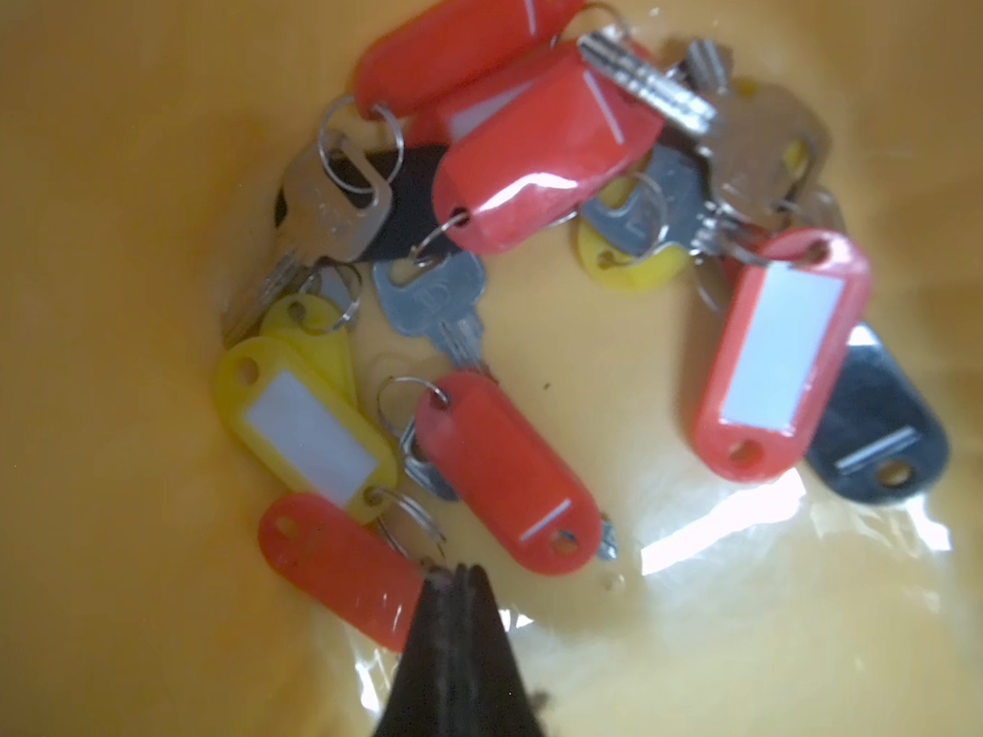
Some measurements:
The red-tagged key at (800, 302) would linger in the frame longest under a pan in which direction, right or left? Answer: right
Moving leftward in the image from the red tag at (492, 456), is the gripper heading away from or toward the red-tagged key at (800, 302)? Answer: away from
